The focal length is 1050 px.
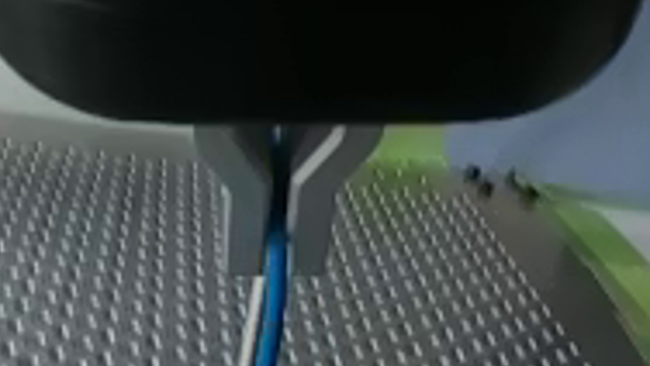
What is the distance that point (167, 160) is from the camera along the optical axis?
67.1cm

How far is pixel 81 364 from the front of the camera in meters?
0.421

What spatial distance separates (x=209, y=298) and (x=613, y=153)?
52.3cm

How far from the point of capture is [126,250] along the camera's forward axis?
0.533m

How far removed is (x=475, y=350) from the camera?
506mm

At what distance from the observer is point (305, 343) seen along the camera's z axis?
47.8 cm

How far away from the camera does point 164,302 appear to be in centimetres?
48.8

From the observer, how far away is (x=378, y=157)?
736mm

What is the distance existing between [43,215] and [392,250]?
19.6cm

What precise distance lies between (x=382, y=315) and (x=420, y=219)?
5.74 inches

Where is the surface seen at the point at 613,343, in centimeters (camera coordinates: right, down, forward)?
(14.1, 7.9, 53.8)

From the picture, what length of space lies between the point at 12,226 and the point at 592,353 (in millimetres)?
297

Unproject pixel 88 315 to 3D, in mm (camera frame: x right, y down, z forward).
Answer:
(-106, 60, 461)

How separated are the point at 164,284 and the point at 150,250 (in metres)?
0.040

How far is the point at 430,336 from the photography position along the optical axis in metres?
0.508

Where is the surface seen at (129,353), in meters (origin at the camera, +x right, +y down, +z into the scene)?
(-0.083, 0.073, 0.440)

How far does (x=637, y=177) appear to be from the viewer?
90.4 cm
